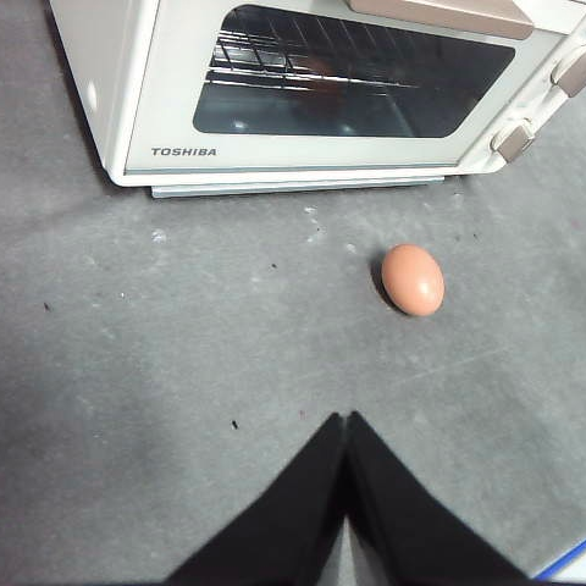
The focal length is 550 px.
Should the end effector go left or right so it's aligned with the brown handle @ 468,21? right
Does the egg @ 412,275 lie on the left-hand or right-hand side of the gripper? right
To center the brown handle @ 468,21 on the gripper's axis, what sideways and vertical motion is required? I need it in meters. 0.066 right; 0.104 up
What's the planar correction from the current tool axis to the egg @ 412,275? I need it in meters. 0.048 right; 0.061 down
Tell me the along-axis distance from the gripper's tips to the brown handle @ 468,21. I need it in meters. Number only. 0.235
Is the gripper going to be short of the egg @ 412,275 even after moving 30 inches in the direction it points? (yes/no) No
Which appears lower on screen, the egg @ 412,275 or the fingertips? The fingertips
